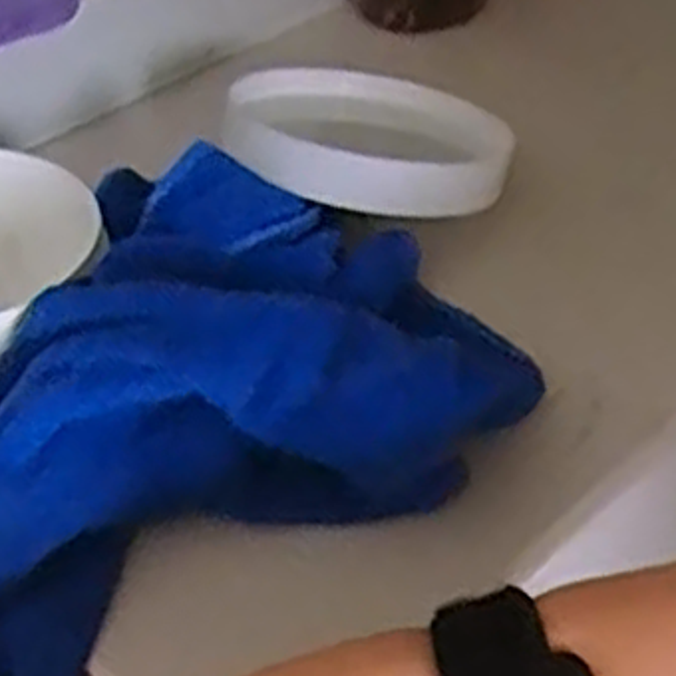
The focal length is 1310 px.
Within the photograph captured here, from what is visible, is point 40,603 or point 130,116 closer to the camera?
point 40,603

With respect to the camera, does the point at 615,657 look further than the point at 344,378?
No

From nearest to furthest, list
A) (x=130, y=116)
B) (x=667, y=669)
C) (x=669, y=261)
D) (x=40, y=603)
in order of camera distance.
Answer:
(x=667, y=669) → (x=40, y=603) → (x=669, y=261) → (x=130, y=116)

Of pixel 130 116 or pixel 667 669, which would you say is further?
pixel 130 116

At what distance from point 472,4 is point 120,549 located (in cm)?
35.4

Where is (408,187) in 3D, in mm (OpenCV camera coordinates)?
(23, -50, 435)

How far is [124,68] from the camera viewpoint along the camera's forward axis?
1.735ft

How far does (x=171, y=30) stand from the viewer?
53.8 centimetres

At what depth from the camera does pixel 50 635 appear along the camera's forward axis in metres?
0.346

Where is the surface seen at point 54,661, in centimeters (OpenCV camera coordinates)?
(-7.6, 8.7, 34.7)

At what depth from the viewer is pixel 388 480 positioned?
363 mm

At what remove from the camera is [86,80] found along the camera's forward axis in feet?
1.694

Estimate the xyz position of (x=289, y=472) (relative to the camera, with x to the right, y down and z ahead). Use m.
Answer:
(-0.013, 0.036, 0.353)

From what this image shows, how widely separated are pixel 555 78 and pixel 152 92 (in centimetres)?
17.5

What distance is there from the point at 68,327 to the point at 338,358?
2.98 inches

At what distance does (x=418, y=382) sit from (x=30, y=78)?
0.728ft

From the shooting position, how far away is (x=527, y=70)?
22.58 inches

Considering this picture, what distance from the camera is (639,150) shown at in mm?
524

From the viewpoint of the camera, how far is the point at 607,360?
16.69 inches

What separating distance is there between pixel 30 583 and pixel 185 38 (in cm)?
28.1

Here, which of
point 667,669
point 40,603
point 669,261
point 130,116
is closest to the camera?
point 667,669

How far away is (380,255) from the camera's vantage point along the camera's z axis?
1.410 ft
